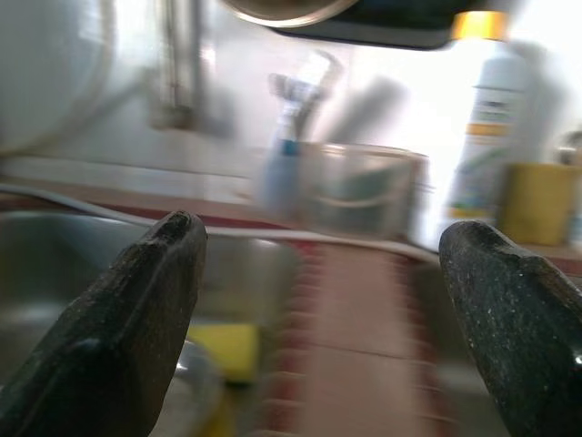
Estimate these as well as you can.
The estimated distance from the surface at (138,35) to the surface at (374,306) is 427 mm.
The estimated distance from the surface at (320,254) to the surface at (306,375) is 167 mm.
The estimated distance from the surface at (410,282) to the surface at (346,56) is 270 mm.
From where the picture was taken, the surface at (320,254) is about 359 mm away.
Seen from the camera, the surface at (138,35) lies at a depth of 457 mm.
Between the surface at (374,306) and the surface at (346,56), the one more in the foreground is the surface at (374,306).
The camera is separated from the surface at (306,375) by 201 mm.
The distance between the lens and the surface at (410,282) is 327 mm.
